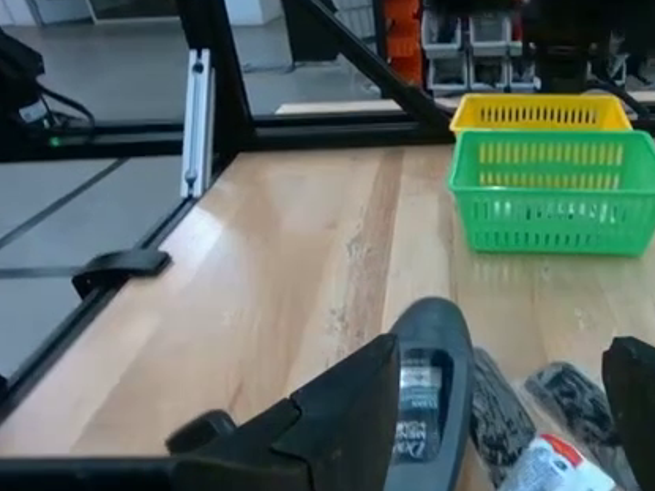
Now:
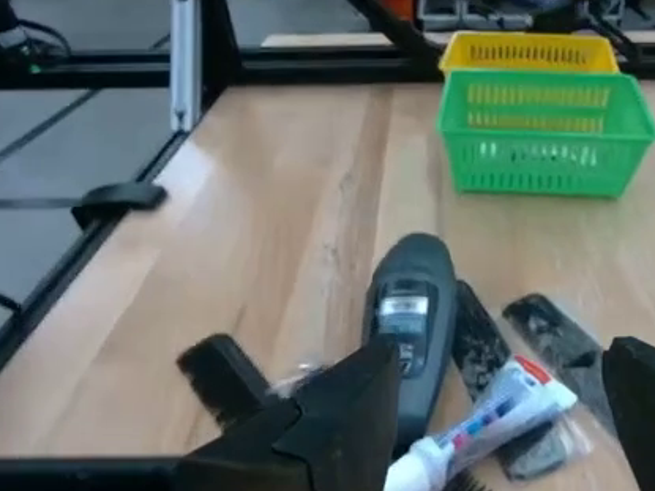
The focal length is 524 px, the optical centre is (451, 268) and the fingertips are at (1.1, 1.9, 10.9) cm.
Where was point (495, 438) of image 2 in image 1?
out of view
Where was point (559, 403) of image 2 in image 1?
[595, 490]
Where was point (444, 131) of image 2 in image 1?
[455, 190]
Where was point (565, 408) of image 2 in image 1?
out of view
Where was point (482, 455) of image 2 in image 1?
out of view
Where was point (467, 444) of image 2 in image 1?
out of view
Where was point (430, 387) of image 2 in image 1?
[446, 472]
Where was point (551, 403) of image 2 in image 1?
[586, 490]
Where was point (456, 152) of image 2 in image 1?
[469, 211]
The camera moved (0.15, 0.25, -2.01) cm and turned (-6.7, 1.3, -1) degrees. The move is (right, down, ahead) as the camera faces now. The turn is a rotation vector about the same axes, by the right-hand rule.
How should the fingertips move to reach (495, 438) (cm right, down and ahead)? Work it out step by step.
Same point in image 1: out of view, so can't triangulate
Depth by eye ≈ 21.5 cm
Right of the camera = (x - centre x) * depth / focal length = (495 - 451) * 21.5 / 524 = 1.8 cm
Down from the camera = (y - centre y) * depth / focal length = (438 - 268) * 21.5 / 524 = 7.0 cm
Offset = (right, down, depth) - fingertips = (1.8, 7.0, 21.5) - (1.1, 1.9, 10.9) = (0.7, 5.1, 10.6) cm
Between the fingers? no
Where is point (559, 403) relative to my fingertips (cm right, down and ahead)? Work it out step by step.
Same point in image 1: (595, 490)
Lens distortion: small
With the camera's turn undone = (595, 490) rotated by (6.7, -1.3, 1) degrees = (573, 422)
Disparity in y = 422 - 403 = 19 px
Pixels from centre = 422 - 268 = 154 px
Depth = (focal length * move down - pixels from centre * move ahead) / disparity = (524 * 0.25 - 154 * (-2.01)) / 19 = (131 - (-309.54)) / 19 = 440.54 / 19 = 23.2 cm
Right of the camera = (x - centre x) * depth / focal length = (559 - 451) * 23.2 / 524 = 4.8 cm
Down from the camera = (y - centre y) * depth / focal length = (403 - 268) * 23.2 / 524 = 6.0 cm
Offset = (right, down, depth) - fingertips = (4.8, 6.0, 23.2) - (1.1, 1.9, 10.9) = (3.7, 4.1, 12.3) cm
Between the fingers? no
